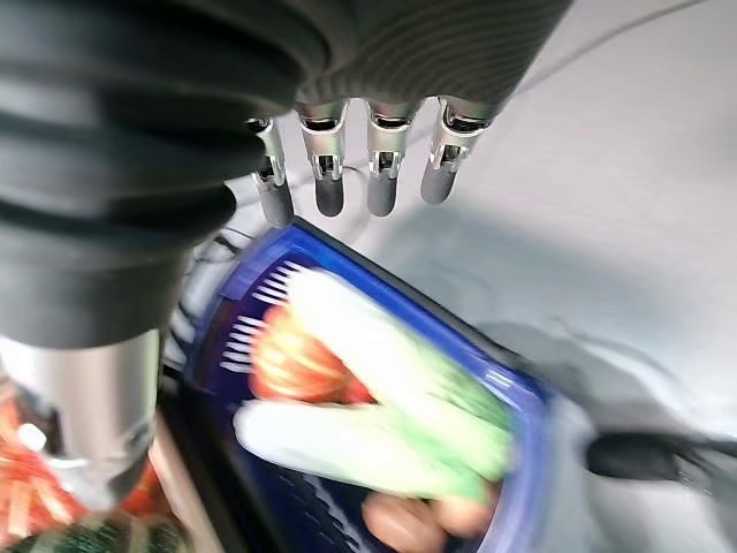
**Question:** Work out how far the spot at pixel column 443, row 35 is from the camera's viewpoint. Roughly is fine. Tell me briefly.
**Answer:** The camera is 7 centimetres from the spot at pixel column 443, row 35.

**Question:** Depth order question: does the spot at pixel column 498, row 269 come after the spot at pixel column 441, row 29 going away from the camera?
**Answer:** Yes.

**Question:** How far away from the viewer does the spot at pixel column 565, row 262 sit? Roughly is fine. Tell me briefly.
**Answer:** Looks like 57 centimetres.

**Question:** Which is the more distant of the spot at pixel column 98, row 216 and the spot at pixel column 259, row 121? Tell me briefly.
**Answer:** The spot at pixel column 259, row 121, by depth.

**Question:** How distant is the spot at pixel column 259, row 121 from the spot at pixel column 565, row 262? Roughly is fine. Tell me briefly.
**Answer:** I get 60 centimetres.

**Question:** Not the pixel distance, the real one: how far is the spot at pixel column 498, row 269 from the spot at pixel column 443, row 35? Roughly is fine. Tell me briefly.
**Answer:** Estimated: 58 centimetres.

